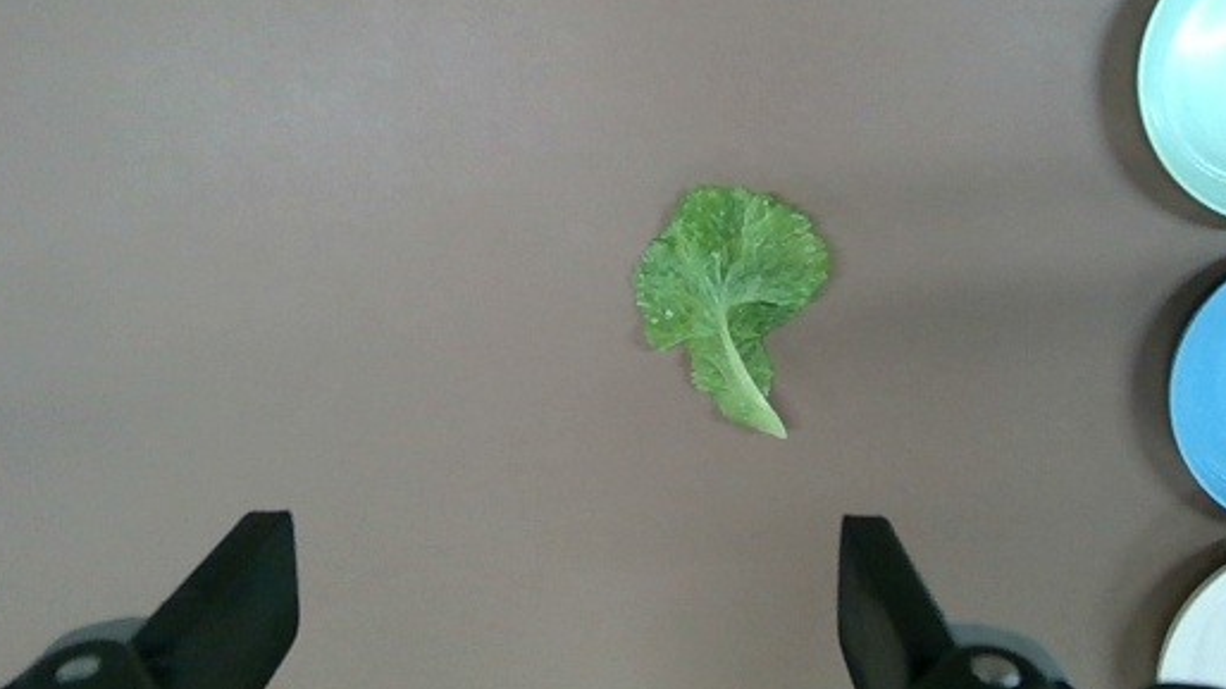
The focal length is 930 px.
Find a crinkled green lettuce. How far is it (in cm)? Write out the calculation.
Pixel: (738, 263)
Edges: (699, 389), (754, 192)
Apparent size = √((754 − 699)² + (389 − 192)²) = 205 px
Physical size ≈ 14.1 cm
Distance = focal length × physical size ÷ apparent size = 930 × 14.1 ÷ 205 = 64.0 cm
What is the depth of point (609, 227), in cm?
63.1
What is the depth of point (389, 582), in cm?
66.2
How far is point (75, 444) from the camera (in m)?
0.658
